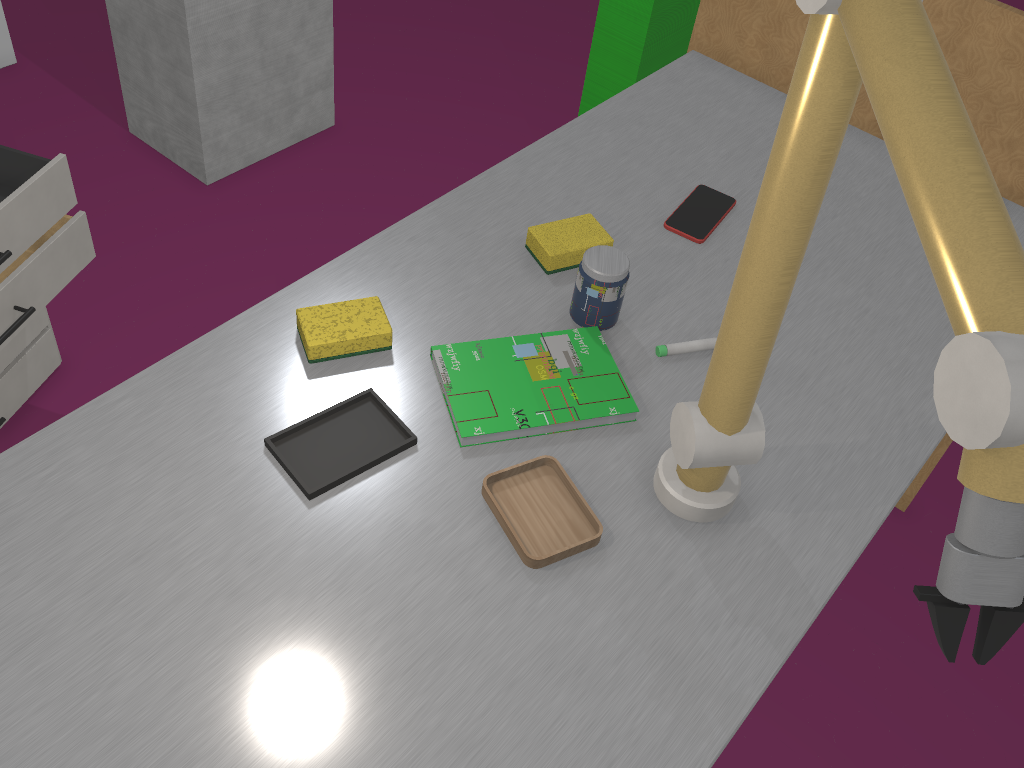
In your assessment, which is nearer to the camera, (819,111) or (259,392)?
(819,111)

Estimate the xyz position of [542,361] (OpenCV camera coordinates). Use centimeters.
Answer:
(4.0, -3.0, 130.7)

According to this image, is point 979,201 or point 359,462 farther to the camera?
point 359,462

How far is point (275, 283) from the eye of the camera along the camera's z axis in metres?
2.555

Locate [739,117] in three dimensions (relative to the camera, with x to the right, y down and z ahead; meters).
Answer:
(0.425, -0.498, 1.844)

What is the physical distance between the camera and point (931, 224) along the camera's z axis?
69.2 cm

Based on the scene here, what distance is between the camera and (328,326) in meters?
1.282

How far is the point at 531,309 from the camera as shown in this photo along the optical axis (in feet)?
4.608

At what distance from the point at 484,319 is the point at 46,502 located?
1.964 feet

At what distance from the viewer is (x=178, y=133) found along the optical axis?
2752 millimetres

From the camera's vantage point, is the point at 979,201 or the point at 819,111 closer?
the point at 979,201

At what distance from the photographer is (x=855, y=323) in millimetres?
1468

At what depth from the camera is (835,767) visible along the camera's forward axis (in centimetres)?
182.7

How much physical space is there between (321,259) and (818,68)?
196.6 cm

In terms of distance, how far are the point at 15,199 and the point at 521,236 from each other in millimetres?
902

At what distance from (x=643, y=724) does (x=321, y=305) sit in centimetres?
66.8

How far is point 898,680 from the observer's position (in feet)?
6.457
